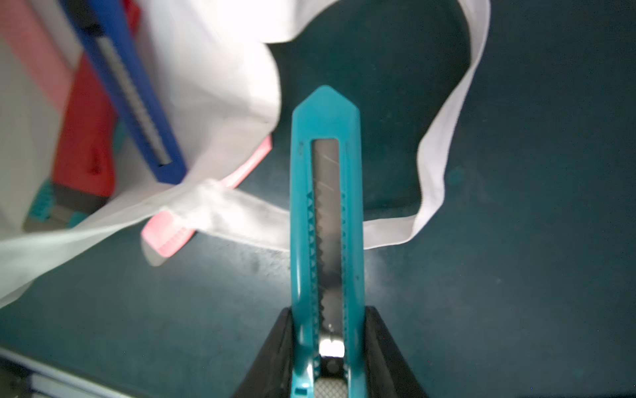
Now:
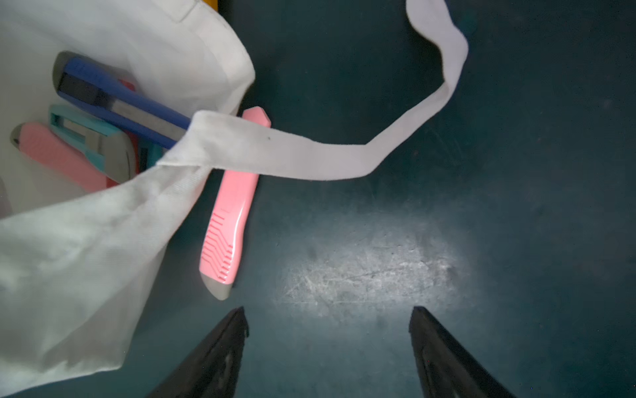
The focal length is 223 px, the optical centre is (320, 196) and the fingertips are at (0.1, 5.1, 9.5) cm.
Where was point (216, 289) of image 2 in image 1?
[152, 256]
